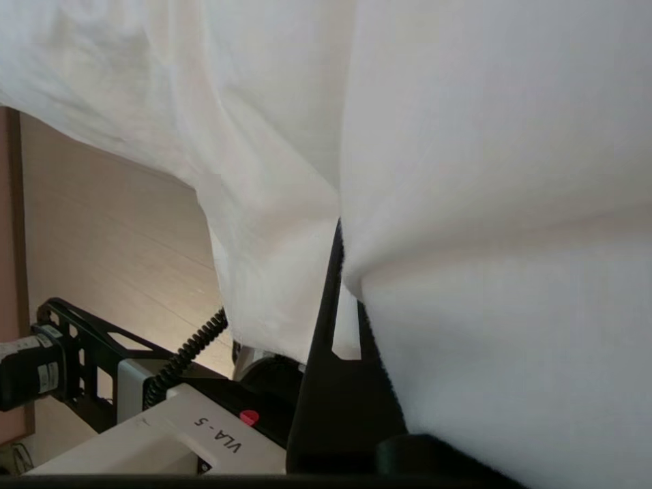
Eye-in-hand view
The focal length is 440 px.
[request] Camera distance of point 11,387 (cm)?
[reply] 55 cm
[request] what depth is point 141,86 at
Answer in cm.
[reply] 31 cm
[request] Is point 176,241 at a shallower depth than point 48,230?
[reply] yes
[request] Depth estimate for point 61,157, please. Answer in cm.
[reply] 154 cm
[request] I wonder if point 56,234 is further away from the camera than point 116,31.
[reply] yes
